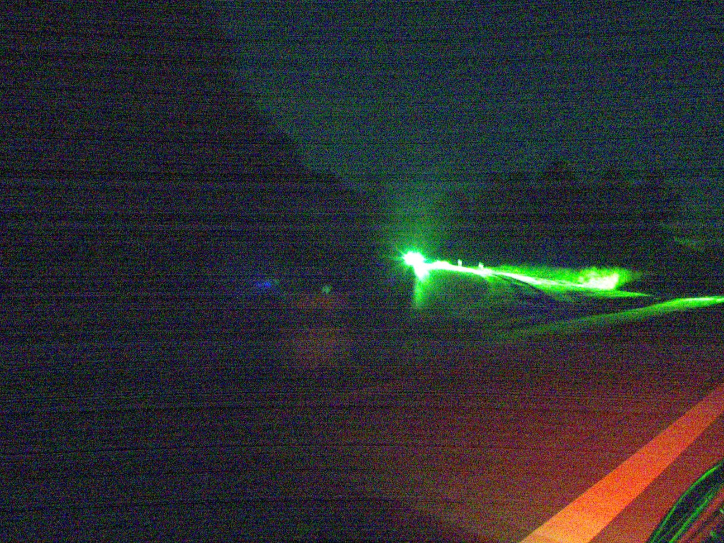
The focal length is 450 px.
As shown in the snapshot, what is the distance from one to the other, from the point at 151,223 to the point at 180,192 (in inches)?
58.3

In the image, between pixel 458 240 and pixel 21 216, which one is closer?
pixel 21 216

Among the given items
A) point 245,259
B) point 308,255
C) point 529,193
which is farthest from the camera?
point 529,193

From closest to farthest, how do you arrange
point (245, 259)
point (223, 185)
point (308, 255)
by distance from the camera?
point (223, 185)
point (245, 259)
point (308, 255)

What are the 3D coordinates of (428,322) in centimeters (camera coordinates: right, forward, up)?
(176, 1213, -131)

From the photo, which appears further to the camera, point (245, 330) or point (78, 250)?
point (78, 250)

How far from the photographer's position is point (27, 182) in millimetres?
11948

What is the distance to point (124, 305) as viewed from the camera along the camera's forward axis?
12.5 meters

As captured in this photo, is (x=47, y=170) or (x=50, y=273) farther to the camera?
(x=50, y=273)

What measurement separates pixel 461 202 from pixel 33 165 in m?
73.3

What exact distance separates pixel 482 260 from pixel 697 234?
33.5m

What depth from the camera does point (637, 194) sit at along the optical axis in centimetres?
7111

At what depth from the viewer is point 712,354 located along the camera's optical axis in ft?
27.0

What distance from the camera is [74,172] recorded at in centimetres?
1334

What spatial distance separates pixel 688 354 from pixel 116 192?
1540 centimetres

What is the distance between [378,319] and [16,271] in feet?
33.6

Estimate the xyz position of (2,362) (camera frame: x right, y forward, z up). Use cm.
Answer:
(-617, 743, -151)

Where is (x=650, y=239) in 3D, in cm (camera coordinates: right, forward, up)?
(4335, 6967, 461)

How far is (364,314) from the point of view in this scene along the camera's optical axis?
15.1 m

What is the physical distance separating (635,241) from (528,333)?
228 feet

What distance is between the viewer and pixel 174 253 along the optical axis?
16.9m

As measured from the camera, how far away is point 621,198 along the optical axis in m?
71.3

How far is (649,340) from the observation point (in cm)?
981
